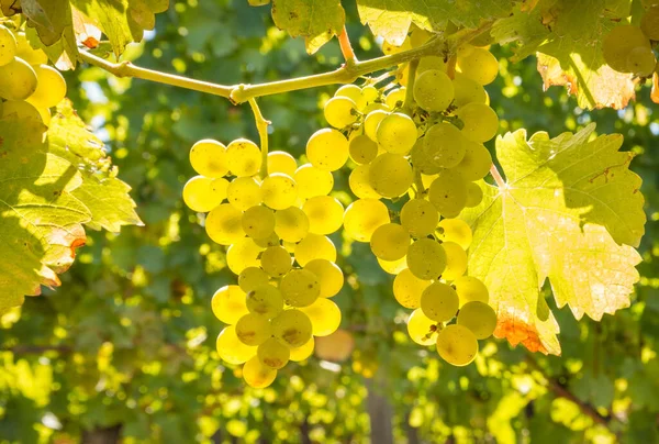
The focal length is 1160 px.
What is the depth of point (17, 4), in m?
0.445
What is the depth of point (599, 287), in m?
0.515
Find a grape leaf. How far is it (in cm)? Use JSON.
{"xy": [557, 232], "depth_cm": 52.6}
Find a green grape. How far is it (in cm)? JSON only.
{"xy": [448, 193], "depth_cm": 46.1}
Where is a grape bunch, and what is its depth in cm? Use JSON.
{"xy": [271, 247], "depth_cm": 48.1}
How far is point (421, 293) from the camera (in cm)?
47.8
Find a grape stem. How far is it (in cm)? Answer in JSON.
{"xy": [288, 85], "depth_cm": 46.7}
